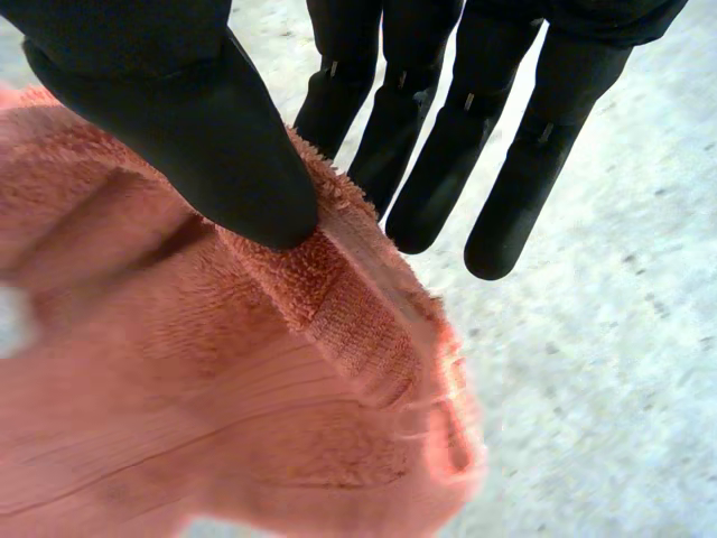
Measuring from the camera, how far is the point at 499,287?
2.027 feet

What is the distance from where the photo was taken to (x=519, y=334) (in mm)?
599

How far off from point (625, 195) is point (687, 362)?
9.94 inches

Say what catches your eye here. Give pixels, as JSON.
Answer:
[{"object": "towel", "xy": [225, 392]}]

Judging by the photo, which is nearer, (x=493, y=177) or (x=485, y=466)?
(x=485, y=466)

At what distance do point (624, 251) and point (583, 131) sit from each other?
202 millimetres

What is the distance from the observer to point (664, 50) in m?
0.75

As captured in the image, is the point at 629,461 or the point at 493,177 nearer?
the point at 629,461

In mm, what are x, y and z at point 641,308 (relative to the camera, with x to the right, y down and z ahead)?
(404, 61, 616)

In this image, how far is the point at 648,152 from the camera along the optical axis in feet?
2.26

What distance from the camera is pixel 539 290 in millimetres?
618

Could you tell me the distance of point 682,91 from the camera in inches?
28.60

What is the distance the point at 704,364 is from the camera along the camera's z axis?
0.60m

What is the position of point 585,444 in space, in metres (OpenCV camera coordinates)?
(0.295, 0.229, 0.560)

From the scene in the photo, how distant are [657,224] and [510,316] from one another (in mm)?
277

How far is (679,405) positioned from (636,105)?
1.534 ft

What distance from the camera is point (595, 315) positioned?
0.61 m
